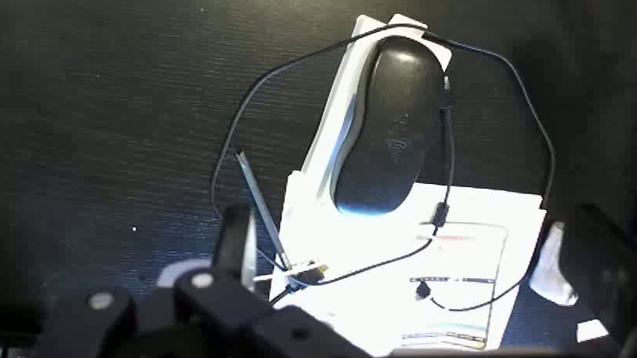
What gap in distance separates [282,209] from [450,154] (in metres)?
0.181

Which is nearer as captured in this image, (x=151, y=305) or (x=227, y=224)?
(x=151, y=305)

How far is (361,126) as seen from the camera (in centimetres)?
50.0

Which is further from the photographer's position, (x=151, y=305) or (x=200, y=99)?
(x=200, y=99)

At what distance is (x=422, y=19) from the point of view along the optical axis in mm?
537

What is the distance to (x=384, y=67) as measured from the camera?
19.38 inches

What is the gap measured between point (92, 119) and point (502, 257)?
447 mm

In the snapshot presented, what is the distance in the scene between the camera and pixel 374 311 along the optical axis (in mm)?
622

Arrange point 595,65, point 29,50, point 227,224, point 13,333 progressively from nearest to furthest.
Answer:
point 227,224
point 29,50
point 13,333
point 595,65

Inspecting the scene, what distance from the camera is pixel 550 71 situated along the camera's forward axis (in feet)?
1.915

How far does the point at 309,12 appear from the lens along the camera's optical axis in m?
0.511

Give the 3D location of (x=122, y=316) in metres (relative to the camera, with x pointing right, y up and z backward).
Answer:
(-0.036, -0.025, -0.103)

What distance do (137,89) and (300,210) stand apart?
0.624 ft

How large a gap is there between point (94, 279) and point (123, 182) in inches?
4.11

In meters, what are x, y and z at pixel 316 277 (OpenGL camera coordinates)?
(-0.002, -0.101, -0.587)

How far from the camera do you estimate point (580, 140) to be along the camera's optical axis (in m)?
0.617

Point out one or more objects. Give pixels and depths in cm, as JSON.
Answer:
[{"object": "papers", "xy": [464, 255], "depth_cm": 62.4}, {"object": "black case", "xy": [395, 124], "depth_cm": 49.8}]

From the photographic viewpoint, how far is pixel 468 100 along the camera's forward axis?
573 millimetres
